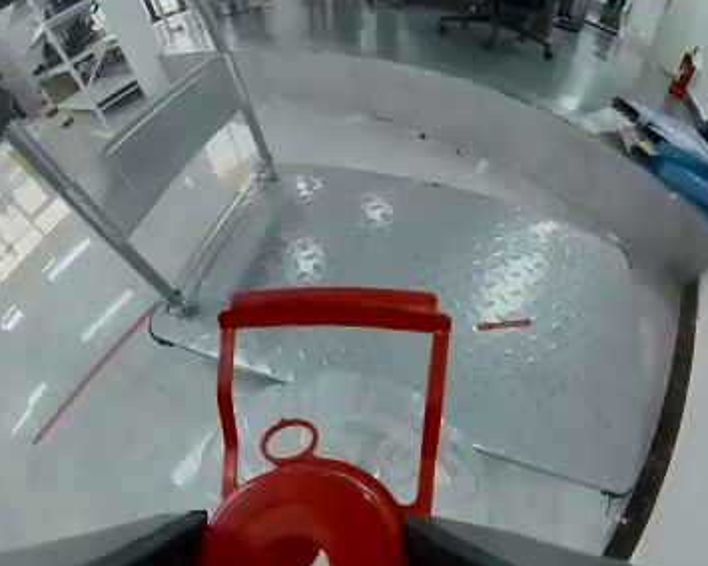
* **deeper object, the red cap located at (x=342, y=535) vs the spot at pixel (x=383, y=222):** The spot at pixel (x=383, y=222)
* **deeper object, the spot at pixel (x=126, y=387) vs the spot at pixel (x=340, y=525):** The spot at pixel (x=126, y=387)
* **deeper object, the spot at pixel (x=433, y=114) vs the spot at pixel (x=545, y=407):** The spot at pixel (x=433, y=114)
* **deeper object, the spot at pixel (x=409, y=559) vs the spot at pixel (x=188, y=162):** The spot at pixel (x=188, y=162)
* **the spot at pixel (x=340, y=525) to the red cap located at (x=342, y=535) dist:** 0.1 in
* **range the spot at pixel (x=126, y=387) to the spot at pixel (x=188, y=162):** 24.7 in
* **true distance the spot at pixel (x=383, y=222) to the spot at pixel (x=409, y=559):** 28.1 in
